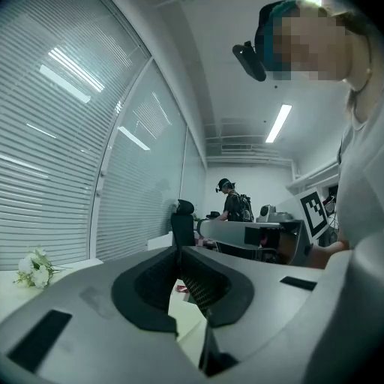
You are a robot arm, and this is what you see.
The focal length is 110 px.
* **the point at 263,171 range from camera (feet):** 11
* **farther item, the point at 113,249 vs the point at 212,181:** point at 212,181
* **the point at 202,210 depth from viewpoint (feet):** 11
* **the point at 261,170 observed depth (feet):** 11
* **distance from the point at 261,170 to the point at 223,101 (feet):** 8
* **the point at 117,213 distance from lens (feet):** 2
